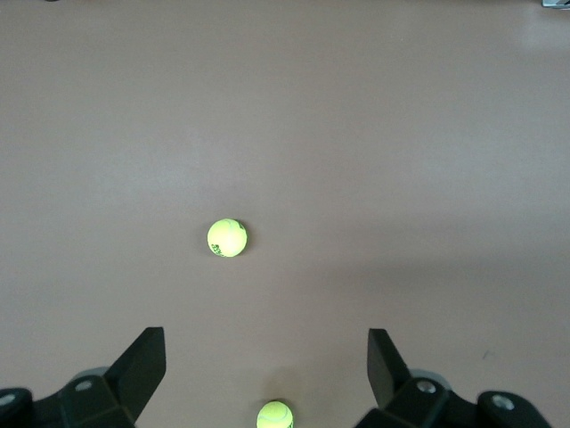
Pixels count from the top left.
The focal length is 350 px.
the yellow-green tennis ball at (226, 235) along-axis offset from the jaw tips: 428 mm
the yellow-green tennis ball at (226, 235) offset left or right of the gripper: left by 95 mm
